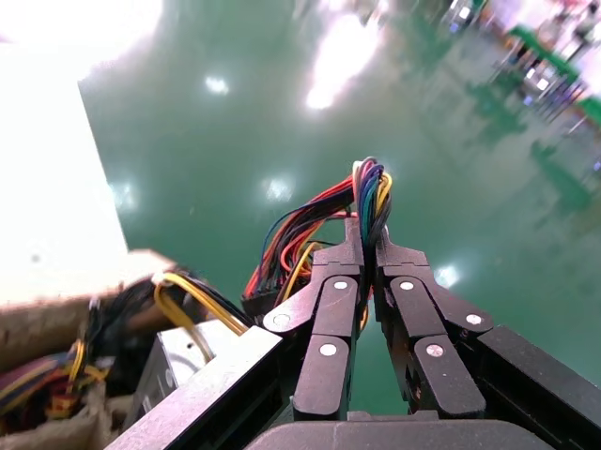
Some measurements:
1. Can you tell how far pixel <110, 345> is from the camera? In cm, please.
33.8
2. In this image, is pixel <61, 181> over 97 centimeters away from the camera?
no
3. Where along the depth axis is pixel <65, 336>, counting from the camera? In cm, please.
34.9
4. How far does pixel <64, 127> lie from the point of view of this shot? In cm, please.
79.2
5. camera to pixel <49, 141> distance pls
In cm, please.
75.9
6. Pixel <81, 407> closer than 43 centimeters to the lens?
yes
